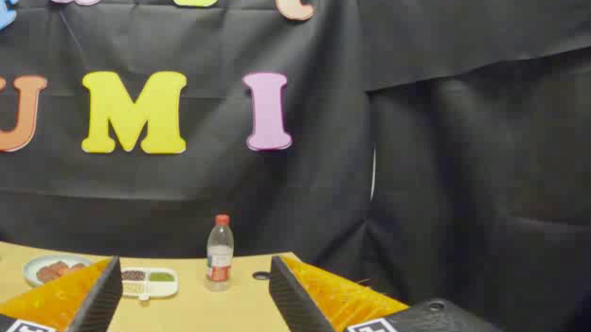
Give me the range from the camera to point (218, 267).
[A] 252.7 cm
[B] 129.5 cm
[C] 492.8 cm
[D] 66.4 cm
D
